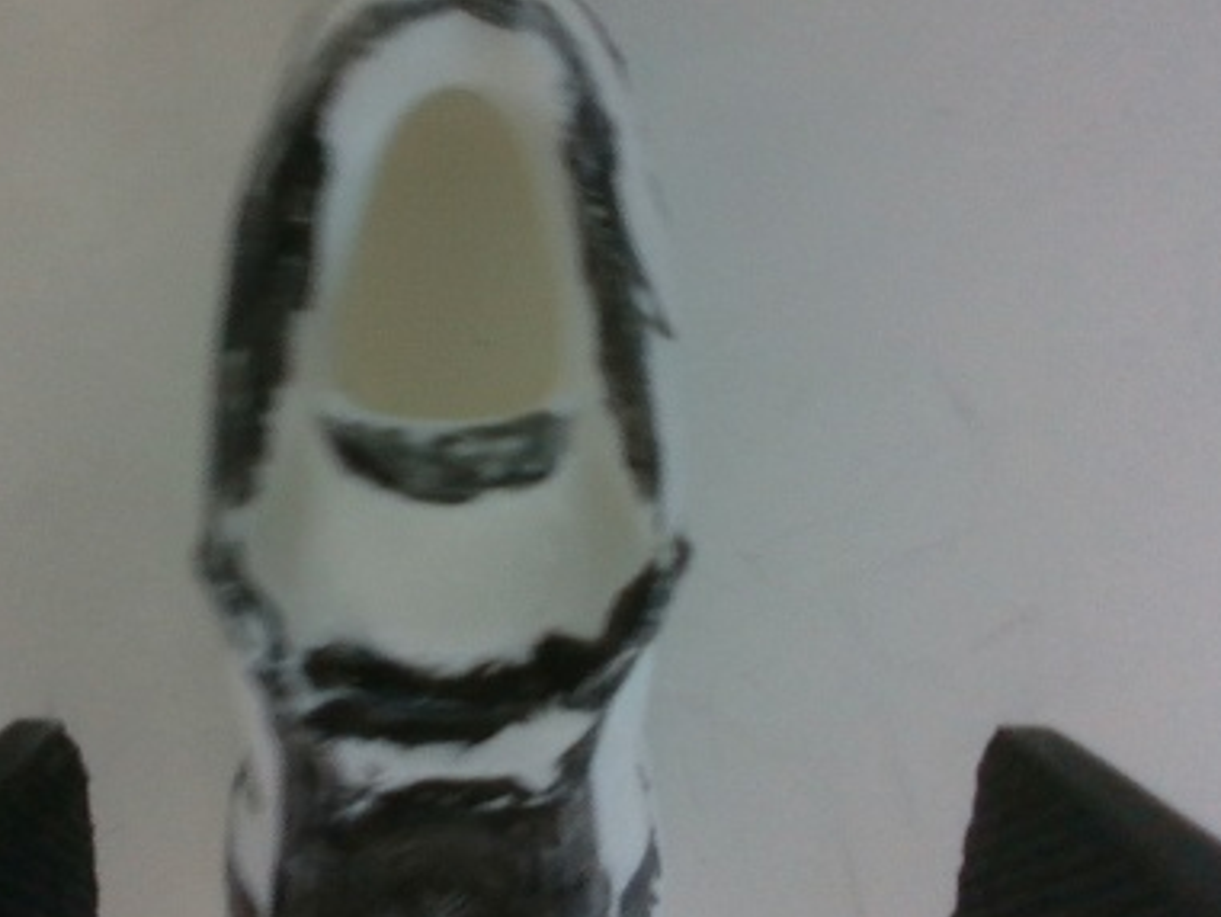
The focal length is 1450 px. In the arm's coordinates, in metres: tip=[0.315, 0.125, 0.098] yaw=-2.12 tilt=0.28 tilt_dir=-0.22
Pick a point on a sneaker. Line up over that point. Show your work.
Sneaker: at (447, 511)
Spot straight below the gripper: (538, 729)
Error right in the picture ≈ -0.008 m
Error up in the picture ≈ 0.023 m
Picture right, in the arm's axes = (cos(yaw), sin(yaw)) = (cos(-2.12), sin(-2.12)) = (-0.522, -0.853)
Picture up, in the arm's axes = (-sin(yaw), cos(yaw)) = (0.853, -0.522)
Move = error right * picture right + error up * picture up = -0.008 * (-0.522, -0.853) + 0.023 * (0.853, -0.522) = (0.024, -0.005) m
New position = tip + move = (0.315, 0.125) + (0.024, -0.005) = (0.339, 0.120) m
Distance to move = sqrt(0.024^2 + (-0.005)^2) = 0.025 m
Lined up to begin with (within 0.02 m)? 0.025 >= 0.02, so no
